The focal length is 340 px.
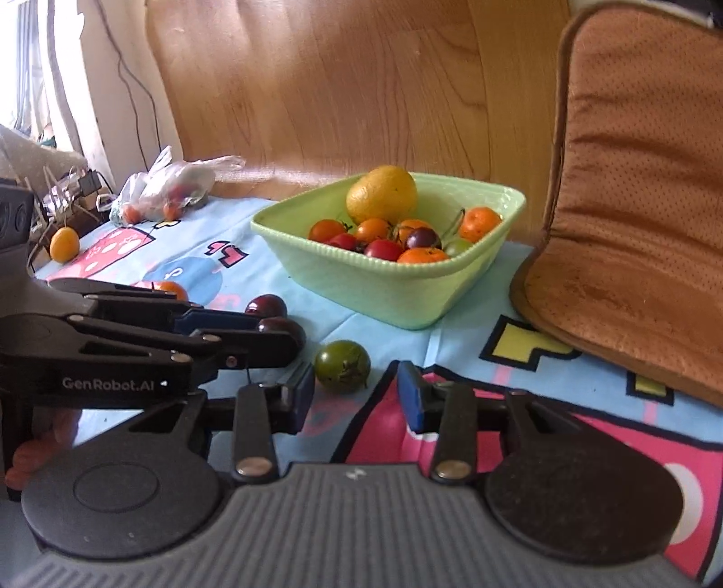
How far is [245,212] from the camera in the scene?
1.411ft

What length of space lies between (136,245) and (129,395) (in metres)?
0.42

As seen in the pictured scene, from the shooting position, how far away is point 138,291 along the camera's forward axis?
0.563 feet

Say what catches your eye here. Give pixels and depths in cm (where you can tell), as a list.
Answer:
- brown cushion [633, 225]: 21.1 cm
- small yellow fruit [64, 244]
- pale green bowl [384, 294]: 18.2 cm
- green tomato [343, 365]: 15.5 cm

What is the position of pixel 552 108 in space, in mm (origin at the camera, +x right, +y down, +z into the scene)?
(172, -160, 224)

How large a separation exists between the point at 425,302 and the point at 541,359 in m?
0.07

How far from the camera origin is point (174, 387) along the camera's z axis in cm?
10.0

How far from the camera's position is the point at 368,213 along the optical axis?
27.7 cm

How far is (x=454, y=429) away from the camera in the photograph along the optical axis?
7.1 cm

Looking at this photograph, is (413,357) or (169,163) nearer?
(413,357)

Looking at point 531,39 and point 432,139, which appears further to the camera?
point 432,139

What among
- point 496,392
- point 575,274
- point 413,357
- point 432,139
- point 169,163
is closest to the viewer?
point 496,392

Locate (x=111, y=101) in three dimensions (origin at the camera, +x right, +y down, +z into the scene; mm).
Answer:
(-609, -478, 576)

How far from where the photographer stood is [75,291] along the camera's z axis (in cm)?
14.3

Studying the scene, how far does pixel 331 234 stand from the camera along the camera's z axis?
27.6 centimetres

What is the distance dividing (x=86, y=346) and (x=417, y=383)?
0.376 ft

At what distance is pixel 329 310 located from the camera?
22.5 centimetres

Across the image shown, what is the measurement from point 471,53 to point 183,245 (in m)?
0.38
